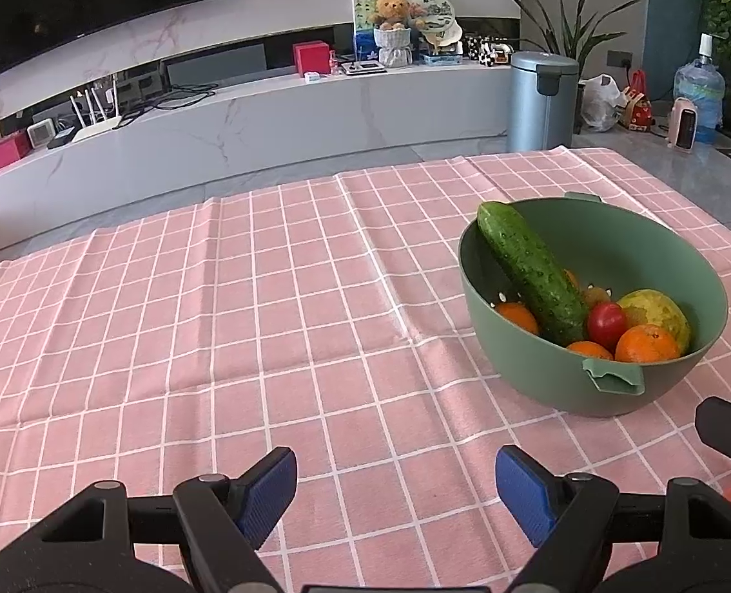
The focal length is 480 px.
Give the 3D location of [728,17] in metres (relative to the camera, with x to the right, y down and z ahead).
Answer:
(1.870, -1.565, 1.675)

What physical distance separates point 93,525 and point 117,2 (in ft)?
6.379

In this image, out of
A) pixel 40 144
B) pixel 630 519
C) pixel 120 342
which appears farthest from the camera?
pixel 40 144

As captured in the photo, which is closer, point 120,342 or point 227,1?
point 120,342

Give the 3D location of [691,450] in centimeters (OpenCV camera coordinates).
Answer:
(22.2, 10.1, 26.1)

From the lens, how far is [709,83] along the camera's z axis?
1740 millimetres

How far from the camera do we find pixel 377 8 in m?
1.674

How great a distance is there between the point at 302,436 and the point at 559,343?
0.189 metres

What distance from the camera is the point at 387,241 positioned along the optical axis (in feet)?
1.615

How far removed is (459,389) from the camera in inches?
12.91

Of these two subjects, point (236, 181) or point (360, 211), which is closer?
point (360, 211)

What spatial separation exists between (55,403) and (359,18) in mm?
1836

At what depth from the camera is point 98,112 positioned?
1.612m

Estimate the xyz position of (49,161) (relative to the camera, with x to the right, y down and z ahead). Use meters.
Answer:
(-1.197, -0.534, 1.487)

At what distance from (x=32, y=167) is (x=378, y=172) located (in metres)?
1.584

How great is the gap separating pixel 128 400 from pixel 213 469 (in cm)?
10.9

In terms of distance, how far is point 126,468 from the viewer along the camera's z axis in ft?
0.960

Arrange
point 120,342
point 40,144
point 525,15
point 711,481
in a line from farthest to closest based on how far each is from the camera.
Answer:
point 525,15 → point 40,144 → point 120,342 → point 711,481

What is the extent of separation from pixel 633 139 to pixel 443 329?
207.4cm

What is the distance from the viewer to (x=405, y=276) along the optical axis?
440mm

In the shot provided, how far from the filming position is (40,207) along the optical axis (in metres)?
1.569

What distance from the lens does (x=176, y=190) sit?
1.708 meters

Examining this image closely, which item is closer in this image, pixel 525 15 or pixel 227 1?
pixel 227 1
